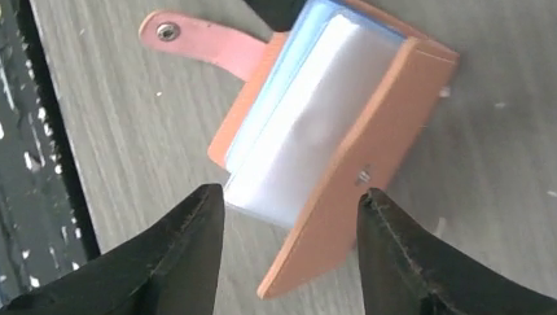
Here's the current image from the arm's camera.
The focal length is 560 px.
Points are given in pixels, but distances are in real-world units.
direct distance the spot at [74, 53]–the spot at [77, 138] = 0.04 metres
sensor-to-spot at [275, 204] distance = 0.25 metres
distance between the spot at [181, 214] and the spot at [267, 140] = 0.12 metres
farthest of the spot at [64, 7] and the spot at [267, 140] = the spot at [64, 7]
camera range to the spot at [181, 214] = 0.12 metres
d(the spot at [64, 7], the spot at [166, 9]) = 0.06 metres
the spot at [77, 138] depth estimate = 0.30 metres
